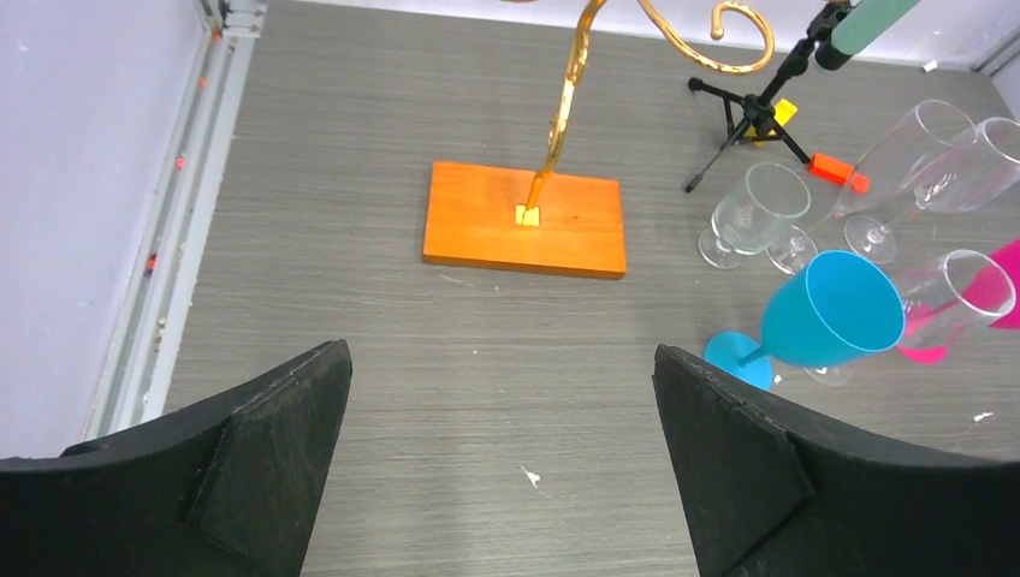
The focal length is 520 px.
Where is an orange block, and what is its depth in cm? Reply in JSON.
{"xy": [476, 237], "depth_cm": 53.8}
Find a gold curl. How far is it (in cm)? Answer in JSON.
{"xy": [579, 63], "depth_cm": 39.2}
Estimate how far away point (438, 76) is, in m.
0.657
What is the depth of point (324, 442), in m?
0.128
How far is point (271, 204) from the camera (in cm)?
54.3
